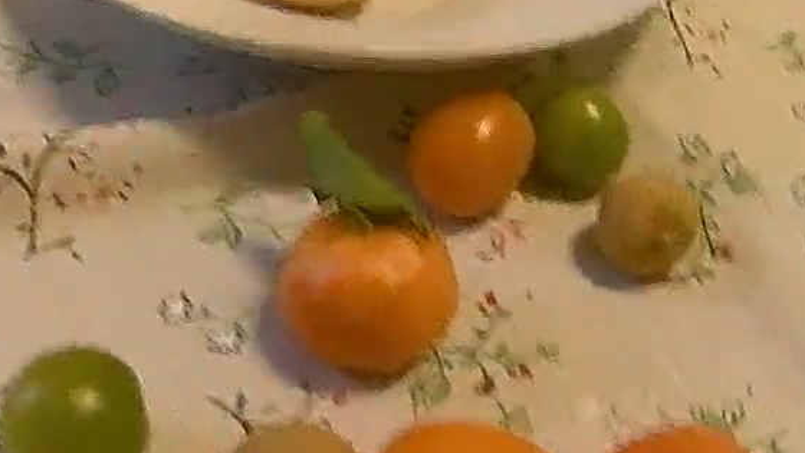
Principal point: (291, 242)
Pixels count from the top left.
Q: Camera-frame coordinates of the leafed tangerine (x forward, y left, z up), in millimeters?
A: (219, -24, -9)
